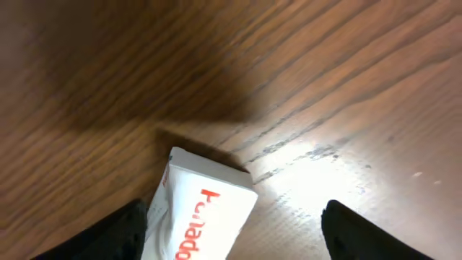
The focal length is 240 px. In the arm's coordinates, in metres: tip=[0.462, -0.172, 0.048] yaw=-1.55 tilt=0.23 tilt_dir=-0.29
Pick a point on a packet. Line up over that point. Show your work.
Packet: pixel (204, 199)
Spot straight below the gripper: (227, 178)
Gap right in the picture ≈ -0.012 m
Gap up in the picture ≈ -0.012 m
Picture right, in the arm's axes = (cos(yaw), sin(yaw)) = (cos(-1.55), sin(-1.55)) = (0.021, -1.000)
Picture up, in the arm's axes = (-sin(yaw), cos(yaw)) = (1.000, 0.021)
Move = gap right × picture right + gap up × picture up = -0.012 × (0.021, -1.000) + (-0.012) × (1.000, 0.021) = (-0.012, 0.012) m
Target = tip + move = (0.462, -0.172) + (-0.012, 0.012) = (0.450, -0.160) m
Distance to move = √((-0.012)² + 0.012²) = 0.017 m
Already lined up (within 0.02 m)? 0.017 < 0.02, so yes
